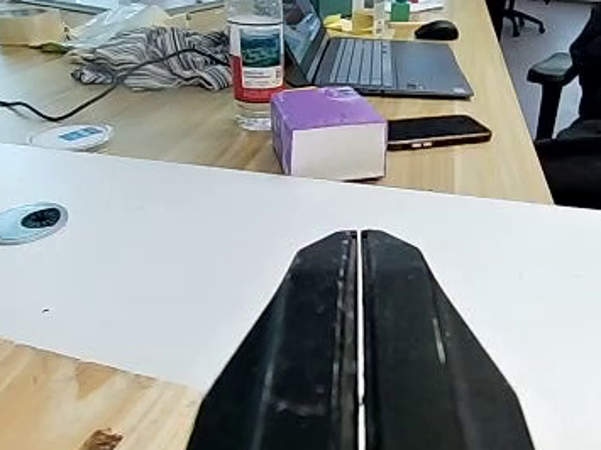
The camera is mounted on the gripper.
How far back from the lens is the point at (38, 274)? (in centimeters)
35.2 centimeters or so.
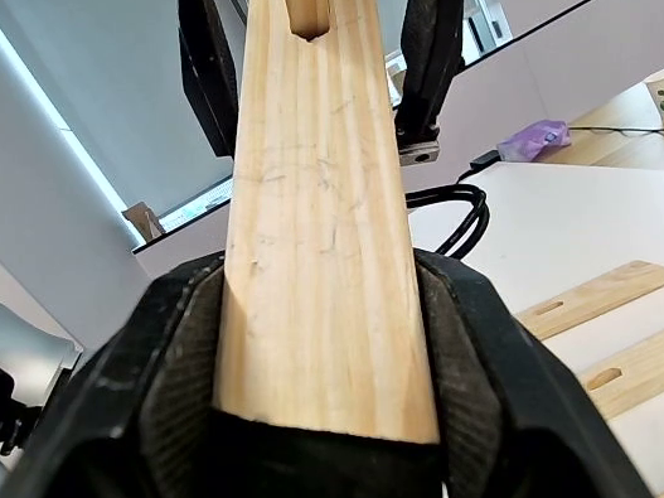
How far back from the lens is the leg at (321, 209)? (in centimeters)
8.8 centimeters or so.
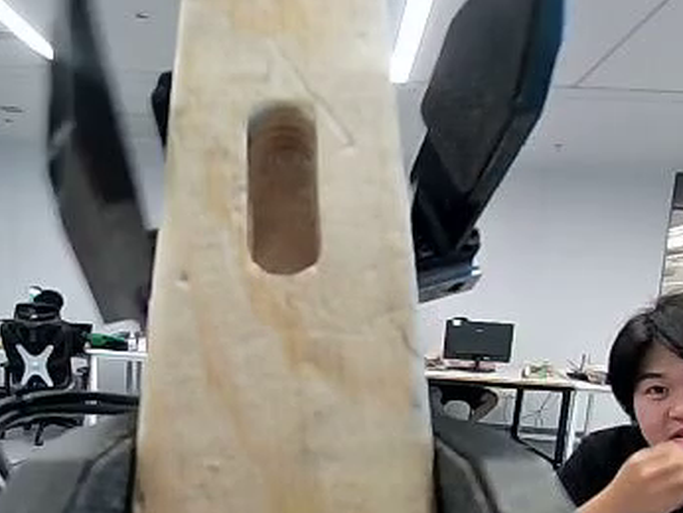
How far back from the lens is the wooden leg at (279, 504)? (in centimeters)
7.1 centimeters or so.
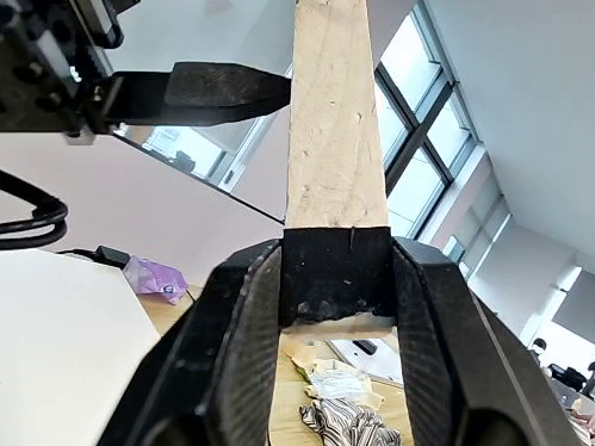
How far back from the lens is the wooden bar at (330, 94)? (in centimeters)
11.9 centimeters or so.
